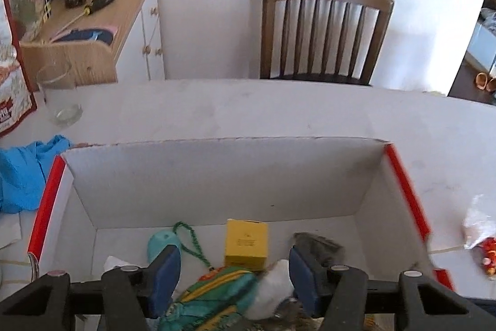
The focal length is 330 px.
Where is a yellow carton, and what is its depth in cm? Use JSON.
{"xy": [245, 243], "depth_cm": 23.7}
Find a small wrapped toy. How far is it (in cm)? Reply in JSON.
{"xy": [481, 232], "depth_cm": 30.0}
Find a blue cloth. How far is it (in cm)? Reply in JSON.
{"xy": [12, 179], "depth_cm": 30.8}
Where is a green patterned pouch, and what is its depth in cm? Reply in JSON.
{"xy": [212, 298], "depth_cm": 20.7}
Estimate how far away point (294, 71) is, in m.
1.123
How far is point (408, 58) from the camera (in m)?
1.187
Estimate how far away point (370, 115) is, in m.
0.464
